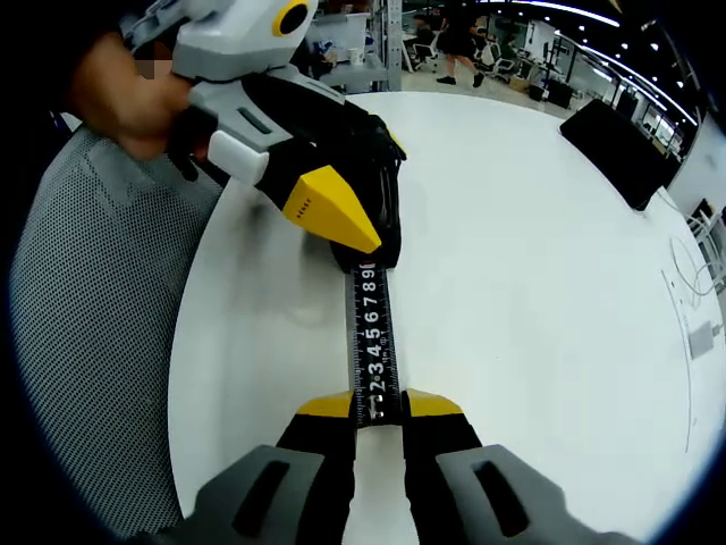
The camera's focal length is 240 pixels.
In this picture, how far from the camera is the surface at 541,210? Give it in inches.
7.5
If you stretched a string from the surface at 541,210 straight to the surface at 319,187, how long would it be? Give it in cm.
21.3
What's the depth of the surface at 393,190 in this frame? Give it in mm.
132
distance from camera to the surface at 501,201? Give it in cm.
19.5
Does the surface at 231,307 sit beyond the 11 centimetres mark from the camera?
yes
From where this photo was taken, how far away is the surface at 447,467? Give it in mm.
47
